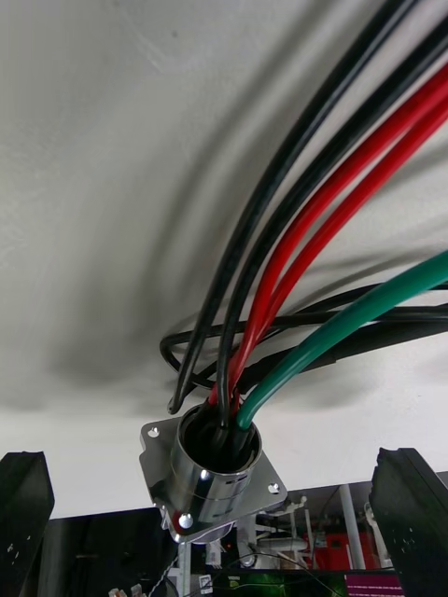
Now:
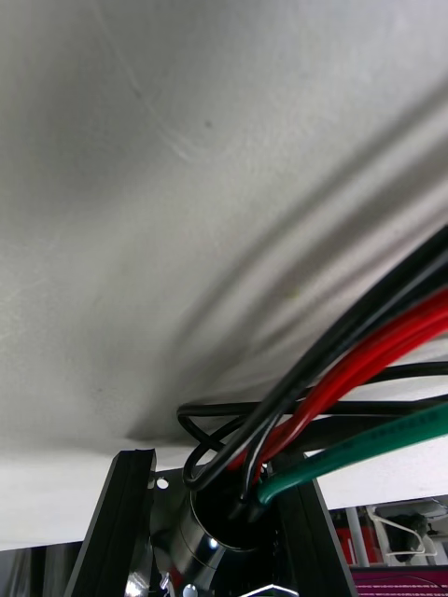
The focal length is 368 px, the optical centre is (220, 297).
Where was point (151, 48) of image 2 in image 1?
out of view
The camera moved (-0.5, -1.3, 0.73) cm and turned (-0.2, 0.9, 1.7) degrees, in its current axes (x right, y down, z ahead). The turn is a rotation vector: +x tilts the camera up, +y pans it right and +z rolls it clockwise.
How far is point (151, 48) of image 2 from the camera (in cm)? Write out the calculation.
Same point in image 1: out of view, so can't triangulate
Depth by eye ~ 3.2 cm
